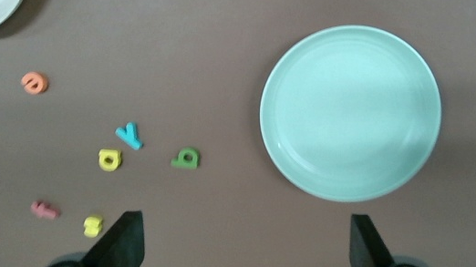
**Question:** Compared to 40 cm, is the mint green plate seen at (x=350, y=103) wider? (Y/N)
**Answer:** N

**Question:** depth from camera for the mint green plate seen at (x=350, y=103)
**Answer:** The camera is separated from the mint green plate seen at (x=350, y=103) by 40.9 cm.

